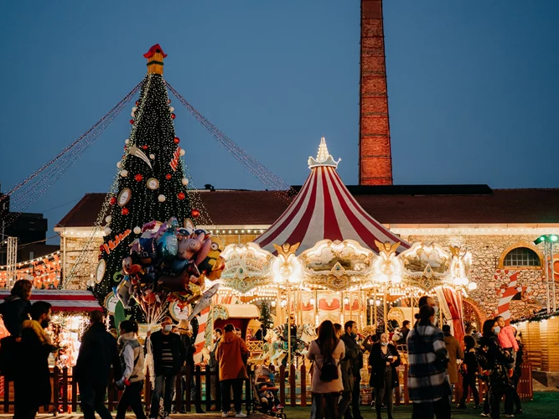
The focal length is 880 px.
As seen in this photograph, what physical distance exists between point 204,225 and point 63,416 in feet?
58.3

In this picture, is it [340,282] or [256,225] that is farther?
[256,225]

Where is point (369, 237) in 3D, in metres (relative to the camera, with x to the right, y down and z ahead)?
(1.85, 0.58, 18.09)

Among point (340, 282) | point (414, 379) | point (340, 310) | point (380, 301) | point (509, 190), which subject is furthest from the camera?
point (509, 190)

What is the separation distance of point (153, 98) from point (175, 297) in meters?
7.70

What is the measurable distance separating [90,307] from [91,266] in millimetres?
12900

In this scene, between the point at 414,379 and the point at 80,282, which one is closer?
the point at 414,379

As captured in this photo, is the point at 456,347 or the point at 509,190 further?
the point at 509,190

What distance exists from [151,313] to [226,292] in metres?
7.25

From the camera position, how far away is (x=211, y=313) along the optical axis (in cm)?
2170

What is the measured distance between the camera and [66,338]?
16.9 m

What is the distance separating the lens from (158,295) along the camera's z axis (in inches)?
521

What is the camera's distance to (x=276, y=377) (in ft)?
54.3

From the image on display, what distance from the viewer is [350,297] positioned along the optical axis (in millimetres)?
20558

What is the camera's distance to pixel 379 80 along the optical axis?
38.6 metres

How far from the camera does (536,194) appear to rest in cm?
3136

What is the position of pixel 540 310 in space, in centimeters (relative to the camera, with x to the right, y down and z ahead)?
(801, 309, 2693)

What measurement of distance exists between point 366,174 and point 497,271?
11121mm

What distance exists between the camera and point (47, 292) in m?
16.0

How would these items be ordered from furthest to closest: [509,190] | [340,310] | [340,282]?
[509,190] → [340,310] → [340,282]

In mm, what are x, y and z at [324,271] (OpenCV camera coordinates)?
(866, 1179, 16765)

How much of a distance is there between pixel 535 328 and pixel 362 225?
6.07 meters

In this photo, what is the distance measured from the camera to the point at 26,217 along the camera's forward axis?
65599mm
